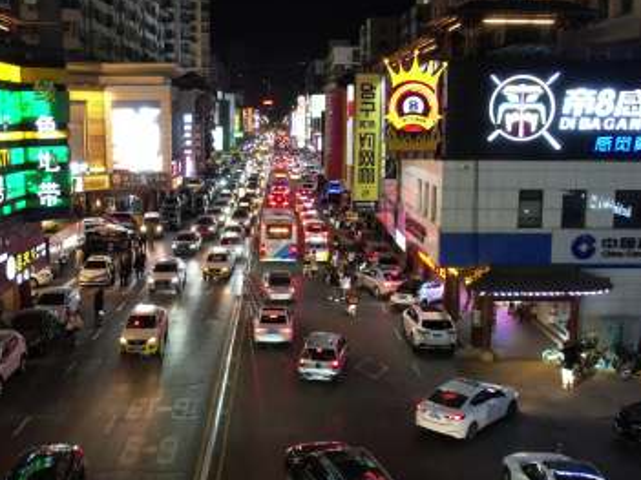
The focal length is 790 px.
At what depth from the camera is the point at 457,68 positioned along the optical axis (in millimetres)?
30441

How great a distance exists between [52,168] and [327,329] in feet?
50.1

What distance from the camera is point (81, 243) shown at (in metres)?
52.2

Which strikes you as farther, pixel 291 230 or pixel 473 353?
pixel 291 230

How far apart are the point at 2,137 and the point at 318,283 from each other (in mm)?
26538

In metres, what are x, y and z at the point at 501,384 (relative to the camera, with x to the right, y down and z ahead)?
(6.31, 5.07, 28.10)

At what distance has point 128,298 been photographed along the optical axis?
41.4 m

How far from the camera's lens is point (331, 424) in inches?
934

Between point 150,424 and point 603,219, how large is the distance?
763 inches

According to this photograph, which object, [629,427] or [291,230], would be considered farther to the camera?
[291,230]

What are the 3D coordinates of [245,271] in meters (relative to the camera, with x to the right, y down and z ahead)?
(-4.82, 2.00, 50.36)

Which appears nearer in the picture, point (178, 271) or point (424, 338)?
point (424, 338)

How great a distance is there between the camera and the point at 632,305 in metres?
32.4

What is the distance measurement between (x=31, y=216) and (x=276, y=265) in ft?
88.7

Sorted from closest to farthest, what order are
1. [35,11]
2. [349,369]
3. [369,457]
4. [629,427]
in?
1. [369,457]
2. [629,427]
3. [349,369]
4. [35,11]

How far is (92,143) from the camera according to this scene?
7318 cm

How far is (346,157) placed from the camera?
2809 inches

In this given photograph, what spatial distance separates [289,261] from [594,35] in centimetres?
2134

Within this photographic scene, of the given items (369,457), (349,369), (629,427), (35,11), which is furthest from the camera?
(35,11)

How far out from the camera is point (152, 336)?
30.1m

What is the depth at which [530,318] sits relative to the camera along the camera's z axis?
37109 mm

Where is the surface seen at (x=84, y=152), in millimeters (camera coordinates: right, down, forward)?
(-21453, -7968, 70849)

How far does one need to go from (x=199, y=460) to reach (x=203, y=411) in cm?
395
